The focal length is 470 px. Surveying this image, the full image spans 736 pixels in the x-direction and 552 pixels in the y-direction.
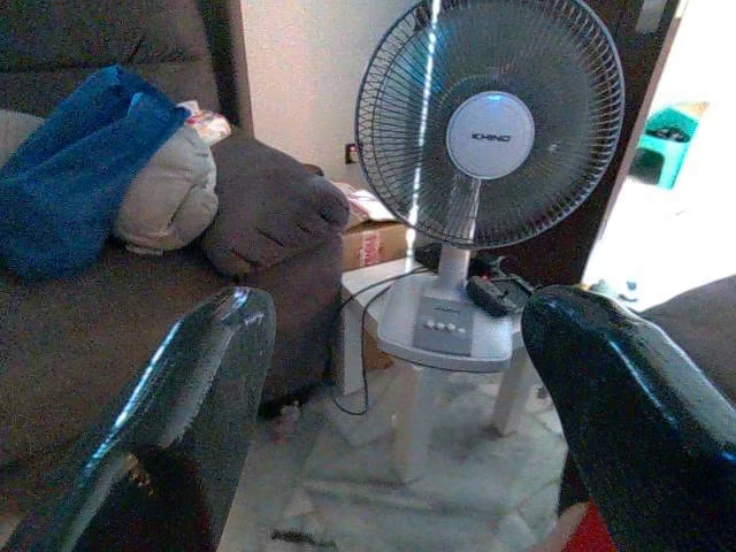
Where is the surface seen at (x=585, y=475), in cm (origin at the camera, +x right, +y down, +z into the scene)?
(3.7, 3.6, 8.0)

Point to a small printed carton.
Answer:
(372,244)

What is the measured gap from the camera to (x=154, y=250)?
0.849 m

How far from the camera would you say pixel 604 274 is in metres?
1.318

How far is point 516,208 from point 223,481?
65.1cm

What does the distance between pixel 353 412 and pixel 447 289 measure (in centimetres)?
43.5

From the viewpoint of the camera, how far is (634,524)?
0.068 m

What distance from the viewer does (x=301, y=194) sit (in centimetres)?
85.1

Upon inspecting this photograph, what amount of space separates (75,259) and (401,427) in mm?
647

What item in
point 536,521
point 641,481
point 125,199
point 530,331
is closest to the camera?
point 641,481

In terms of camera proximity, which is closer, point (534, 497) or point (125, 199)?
point (125, 199)

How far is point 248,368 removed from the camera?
0.279 feet

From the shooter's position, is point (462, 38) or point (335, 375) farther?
point (335, 375)

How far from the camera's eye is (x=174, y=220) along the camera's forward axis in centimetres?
82.7

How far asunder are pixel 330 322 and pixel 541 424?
0.568m

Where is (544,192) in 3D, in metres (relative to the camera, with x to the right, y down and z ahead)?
(0.243, -0.110, 0.653)

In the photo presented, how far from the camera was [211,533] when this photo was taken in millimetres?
70

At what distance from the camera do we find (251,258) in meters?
0.807
